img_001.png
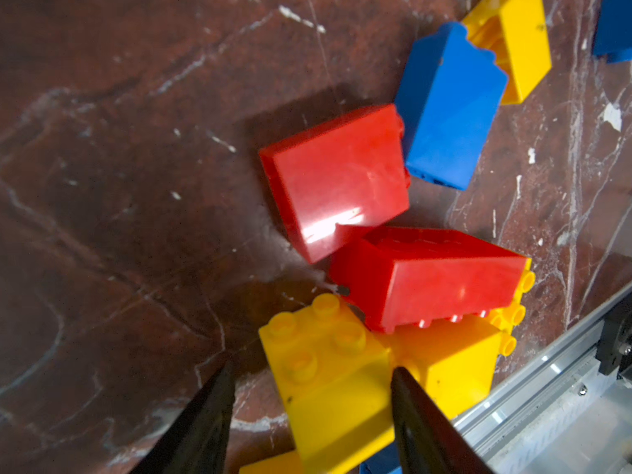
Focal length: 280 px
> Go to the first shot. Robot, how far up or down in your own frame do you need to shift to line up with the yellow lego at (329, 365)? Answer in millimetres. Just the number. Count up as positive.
18
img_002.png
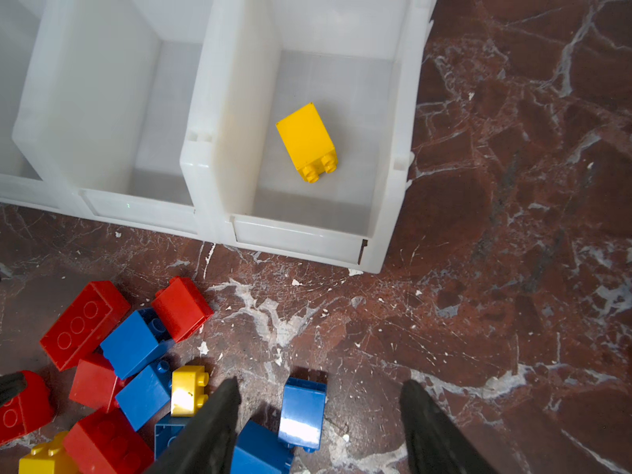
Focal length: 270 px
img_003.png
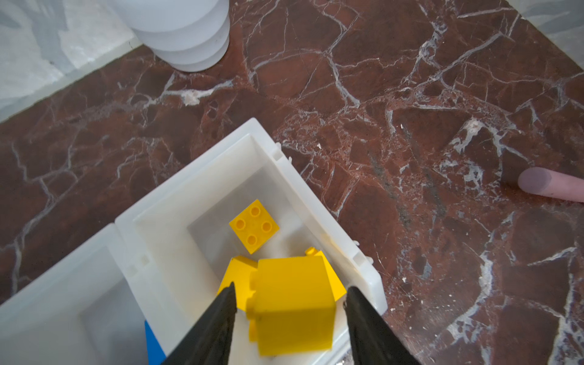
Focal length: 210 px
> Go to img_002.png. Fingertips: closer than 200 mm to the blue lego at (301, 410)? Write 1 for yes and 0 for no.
1
